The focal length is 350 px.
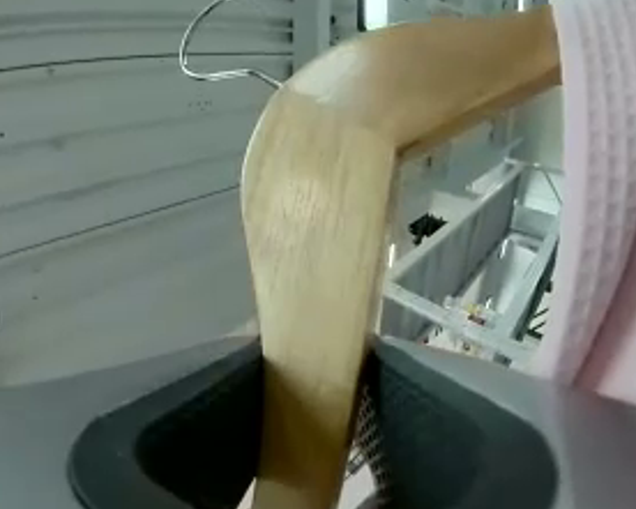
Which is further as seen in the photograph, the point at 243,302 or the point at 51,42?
the point at 243,302

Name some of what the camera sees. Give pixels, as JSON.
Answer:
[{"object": "stiff wooden hanger", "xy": [323, 183]}]

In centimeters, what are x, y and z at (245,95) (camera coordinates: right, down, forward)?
(-39.4, -82.9, 169.1)

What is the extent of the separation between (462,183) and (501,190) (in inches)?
84.41

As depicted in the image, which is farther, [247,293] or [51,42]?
[247,293]

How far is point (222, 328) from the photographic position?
227.2cm

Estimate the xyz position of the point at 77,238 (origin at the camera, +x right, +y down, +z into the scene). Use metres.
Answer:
(-1.083, -0.024, 1.415)

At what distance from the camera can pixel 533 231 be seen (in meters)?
2.57

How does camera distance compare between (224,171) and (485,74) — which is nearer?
(485,74)

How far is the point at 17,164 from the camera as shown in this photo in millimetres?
1107

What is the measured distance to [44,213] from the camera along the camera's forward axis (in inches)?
49.95

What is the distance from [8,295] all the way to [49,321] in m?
0.24

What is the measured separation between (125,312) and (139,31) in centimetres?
138.2

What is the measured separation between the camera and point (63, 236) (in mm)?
1365

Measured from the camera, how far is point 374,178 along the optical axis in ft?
0.34

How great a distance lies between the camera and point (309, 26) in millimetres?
1621

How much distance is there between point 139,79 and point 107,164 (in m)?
0.41

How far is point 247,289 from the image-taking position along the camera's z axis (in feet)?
7.54
